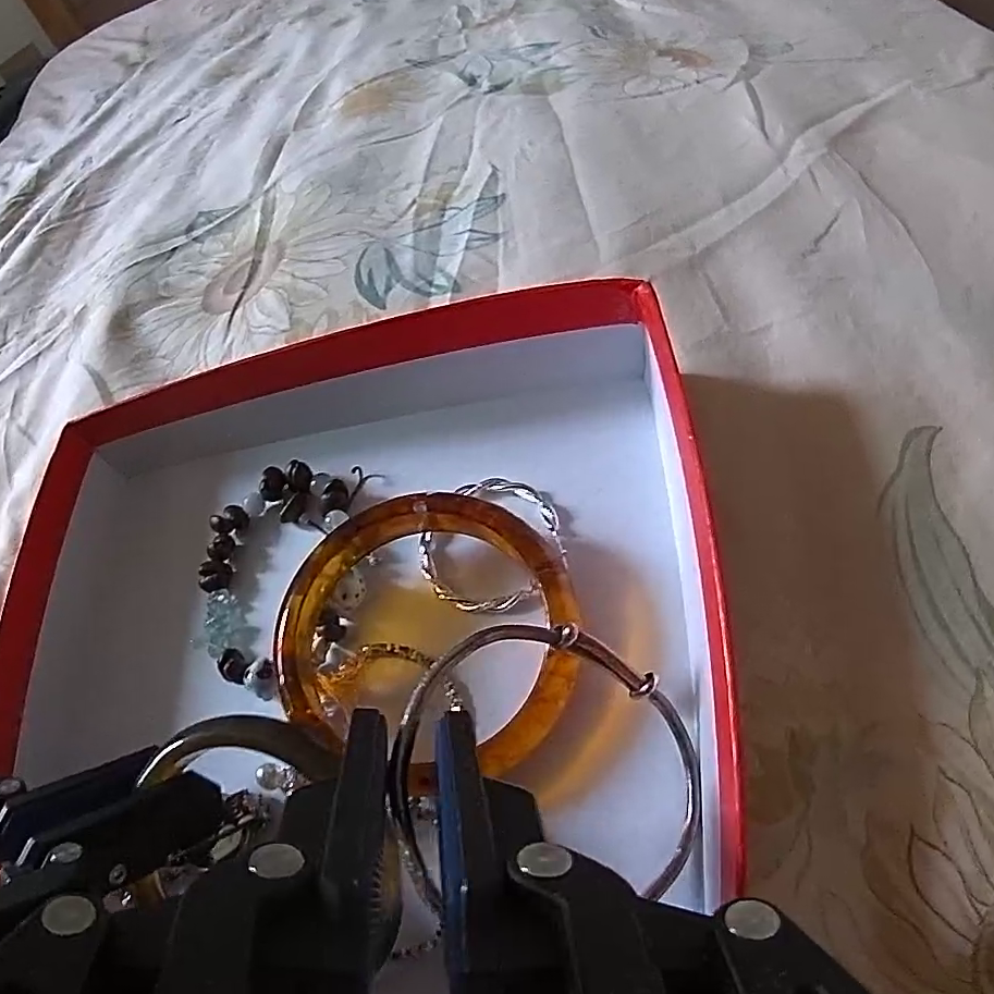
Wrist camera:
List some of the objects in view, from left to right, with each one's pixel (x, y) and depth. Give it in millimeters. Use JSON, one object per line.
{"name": "dark bangle", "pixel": [280, 739], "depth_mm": 152}
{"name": "amber bangle", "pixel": [303, 699], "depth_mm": 164}

